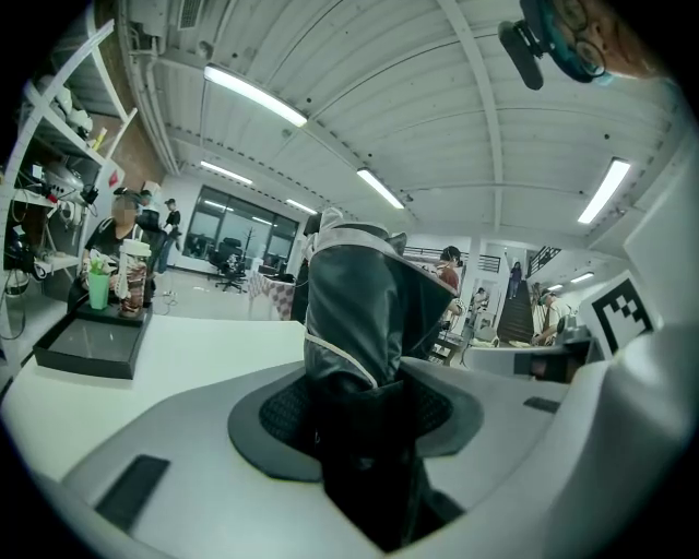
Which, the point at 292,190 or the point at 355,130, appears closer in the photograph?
the point at 355,130

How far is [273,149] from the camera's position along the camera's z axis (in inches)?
91.54

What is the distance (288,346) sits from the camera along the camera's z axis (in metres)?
0.500

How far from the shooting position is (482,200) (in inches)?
88.92

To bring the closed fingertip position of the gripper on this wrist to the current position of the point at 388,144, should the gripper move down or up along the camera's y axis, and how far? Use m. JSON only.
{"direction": "up", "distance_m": 1.857}

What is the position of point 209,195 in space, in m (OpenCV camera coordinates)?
(-3.868, -2.218, 3.354)

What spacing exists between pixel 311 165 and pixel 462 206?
2993 mm

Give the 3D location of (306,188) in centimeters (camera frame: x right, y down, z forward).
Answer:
(-112.8, -221.6, 370.6)

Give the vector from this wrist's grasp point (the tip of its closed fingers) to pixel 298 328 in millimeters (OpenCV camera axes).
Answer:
(-234, 162, 555)

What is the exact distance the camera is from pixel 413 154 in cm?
188.8

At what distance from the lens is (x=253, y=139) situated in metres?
2.060

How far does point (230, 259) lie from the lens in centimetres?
318.7

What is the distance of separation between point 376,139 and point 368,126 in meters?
0.230

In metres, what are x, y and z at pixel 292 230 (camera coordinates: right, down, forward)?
(-1.781, -1.395, 4.645)

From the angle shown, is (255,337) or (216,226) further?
(216,226)

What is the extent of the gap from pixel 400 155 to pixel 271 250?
390.5 cm

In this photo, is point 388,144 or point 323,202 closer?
point 388,144

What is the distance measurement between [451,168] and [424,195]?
0.926 m

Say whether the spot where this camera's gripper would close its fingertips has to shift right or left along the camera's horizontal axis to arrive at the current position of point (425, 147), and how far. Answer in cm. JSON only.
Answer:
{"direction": "right", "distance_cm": 94.2}

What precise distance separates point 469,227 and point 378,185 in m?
2.389

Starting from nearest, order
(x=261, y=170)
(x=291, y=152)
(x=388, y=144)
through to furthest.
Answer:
(x=388, y=144) → (x=291, y=152) → (x=261, y=170)

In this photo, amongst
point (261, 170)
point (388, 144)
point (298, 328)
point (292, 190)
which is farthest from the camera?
point (292, 190)

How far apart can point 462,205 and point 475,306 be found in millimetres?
4048

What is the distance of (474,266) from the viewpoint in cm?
309.5

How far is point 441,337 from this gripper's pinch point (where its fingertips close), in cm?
176.6

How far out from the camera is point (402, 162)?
6.931ft

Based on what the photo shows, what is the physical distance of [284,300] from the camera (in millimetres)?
1595
